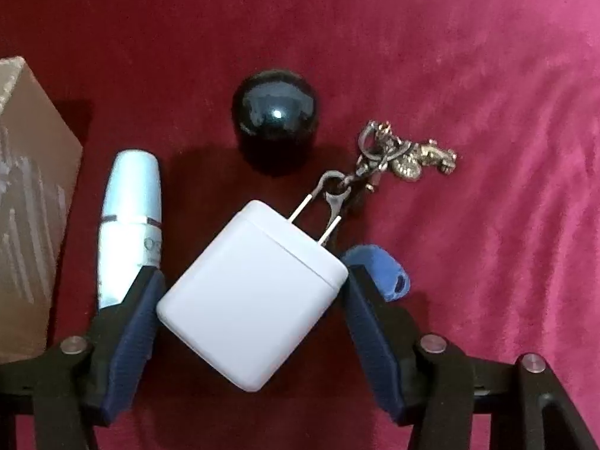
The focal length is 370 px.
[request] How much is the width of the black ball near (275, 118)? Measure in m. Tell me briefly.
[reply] The black ball near (275, 118) is approximately 0.034 m in width.
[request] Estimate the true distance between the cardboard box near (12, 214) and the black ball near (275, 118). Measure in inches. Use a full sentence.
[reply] Measured in 3D, the distance from the cardboard box near (12, 214) to the black ball near (275, 118) is 4.2 in.
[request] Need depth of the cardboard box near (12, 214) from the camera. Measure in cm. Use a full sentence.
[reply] The cardboard box near (12, 214) appears at a camera distance of 11.2 cm.
